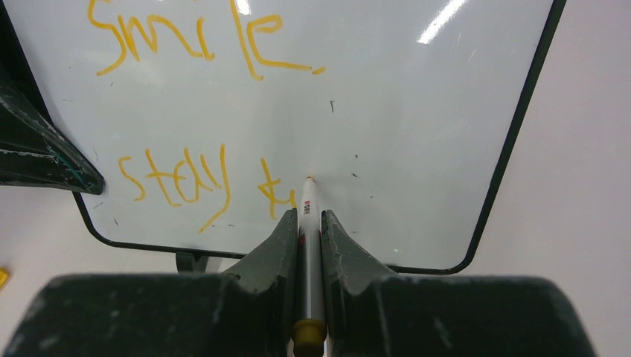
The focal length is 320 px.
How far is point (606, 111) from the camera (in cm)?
34.8
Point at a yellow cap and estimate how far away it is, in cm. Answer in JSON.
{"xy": [309, 327], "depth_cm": 7.8}
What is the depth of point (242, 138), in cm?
22.0
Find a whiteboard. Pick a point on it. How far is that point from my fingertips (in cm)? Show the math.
Where the fingertips would meet: at (310, 215), depth ≈ 15.0 cm
Whiteboard: at (263, 93), depth ≈ 20.3 cm
Forward = object depth - fingertip depth = 20.3 - 15.0 = 5.3 cm
Right of the fingertips ≈ -3.0 cm
Down from the fingertips ≈ -7.1 cm
Straight-line distance = √(forward² + right² + down²) = √(5.3² + (-3.0)² + (-7.1)²) = 9.4 cm
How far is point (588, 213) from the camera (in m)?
0.299
